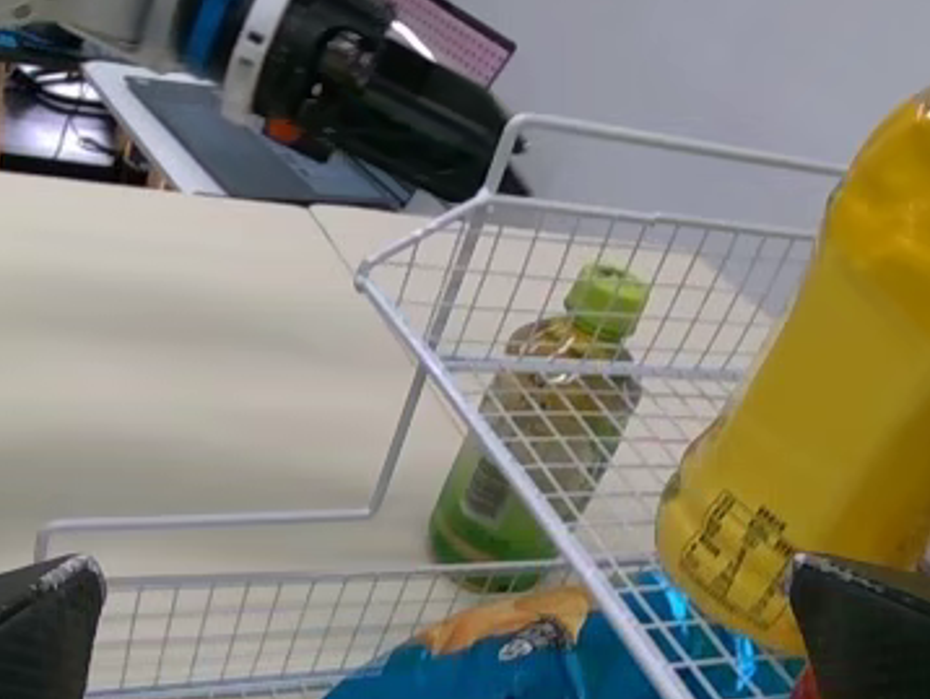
Q1. Trimming the image from the top edge downward, which of the green cap @ (609, 294) or the green-capped bottle @ (562, 422) stays visible longer?
A1. the green-capped bottle

Q2. Could the gripper sweep through the whole right half of the photo and hit the green cap @ (609, 294)?
A2. yes

